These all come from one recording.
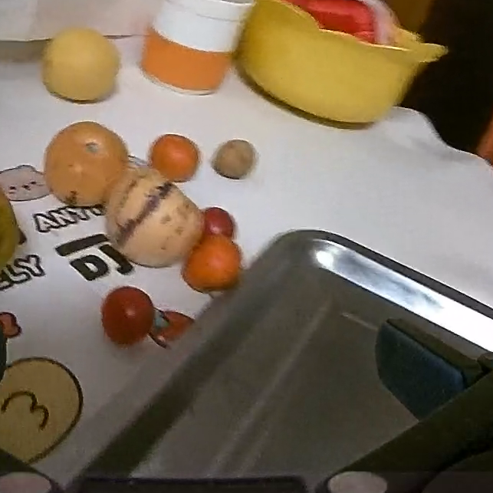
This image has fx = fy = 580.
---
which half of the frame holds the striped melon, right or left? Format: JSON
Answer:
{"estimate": "left"}
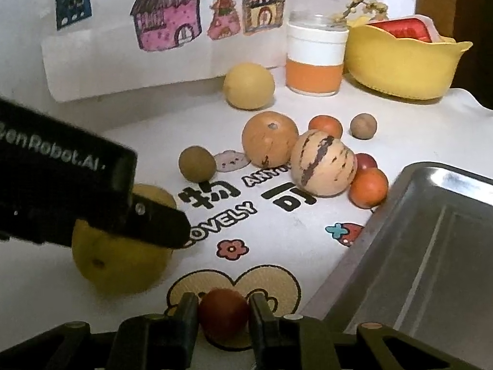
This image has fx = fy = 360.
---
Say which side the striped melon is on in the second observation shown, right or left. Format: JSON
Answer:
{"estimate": "right"}
